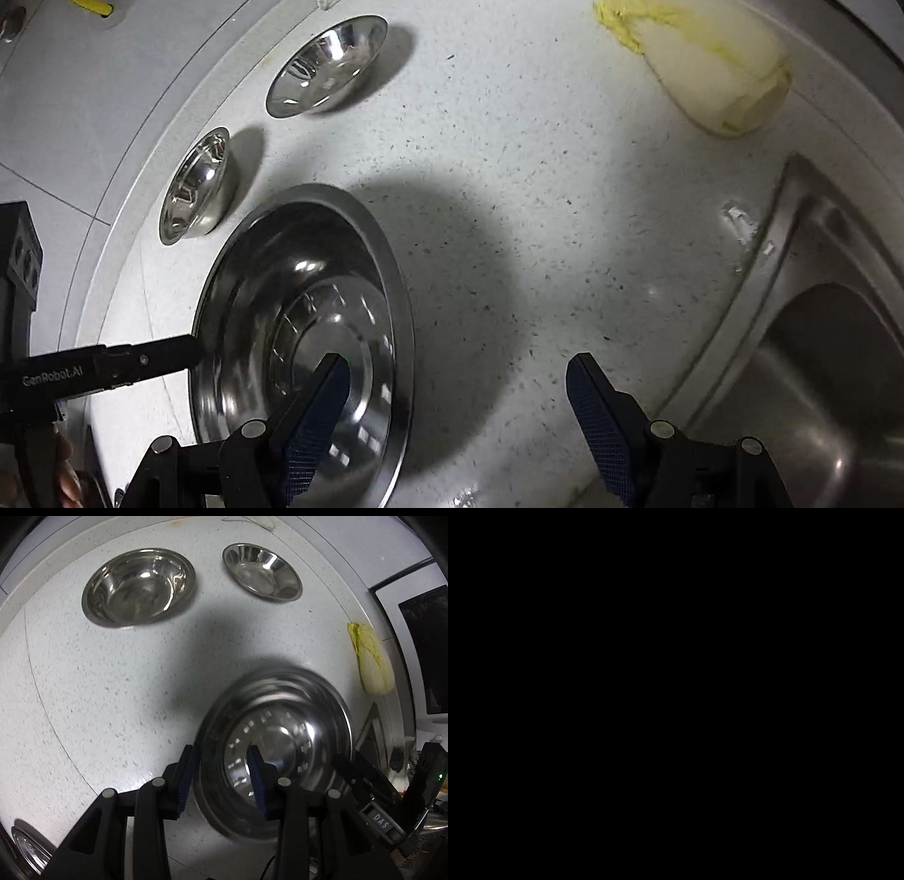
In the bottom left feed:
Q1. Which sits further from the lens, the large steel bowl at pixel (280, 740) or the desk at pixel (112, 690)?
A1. The large steel bowl.

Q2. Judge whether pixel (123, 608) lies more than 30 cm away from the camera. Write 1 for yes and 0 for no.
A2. 0

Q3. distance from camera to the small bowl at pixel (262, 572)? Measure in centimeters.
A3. 21.4 cm.

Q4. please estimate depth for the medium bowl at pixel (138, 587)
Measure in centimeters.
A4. 15.5 cm.

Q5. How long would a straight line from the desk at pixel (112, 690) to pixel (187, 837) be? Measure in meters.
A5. 0.180 m.

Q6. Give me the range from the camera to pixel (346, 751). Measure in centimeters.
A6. 15.1 cm.

